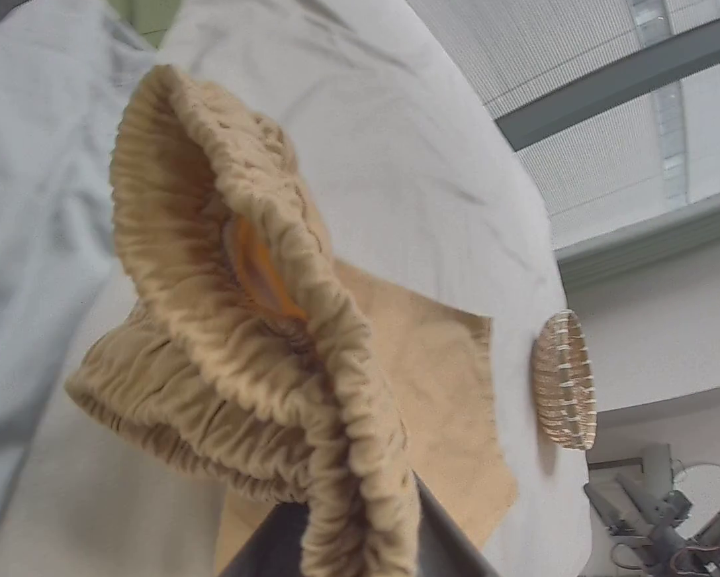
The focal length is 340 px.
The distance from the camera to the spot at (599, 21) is 863 millimeters.
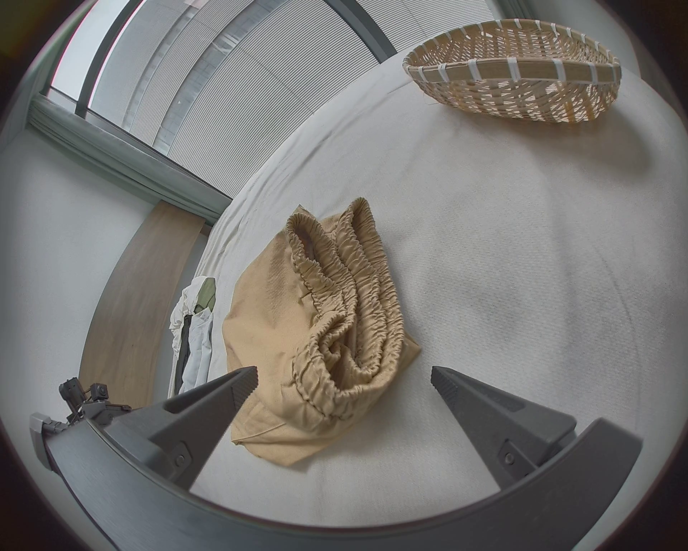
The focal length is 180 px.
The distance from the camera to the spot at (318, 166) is 340 millimeters.
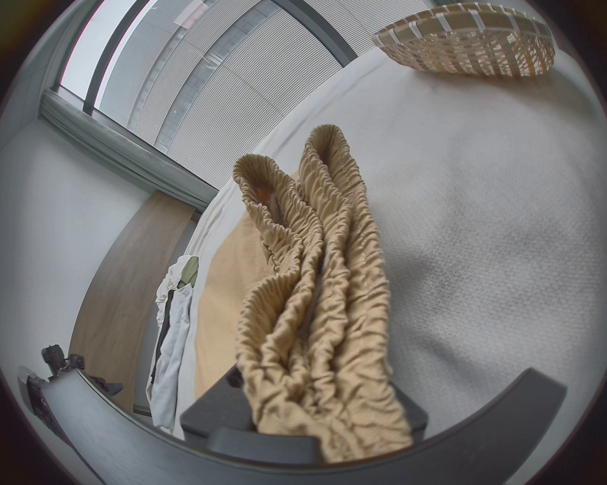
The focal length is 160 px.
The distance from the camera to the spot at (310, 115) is 371 millimeters.
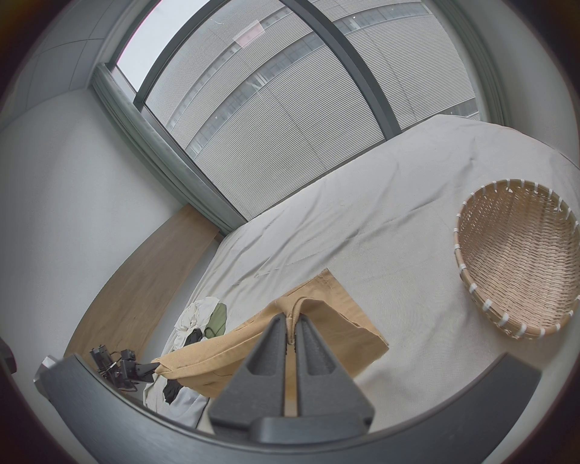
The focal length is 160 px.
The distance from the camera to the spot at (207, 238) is 1266 millimeters.
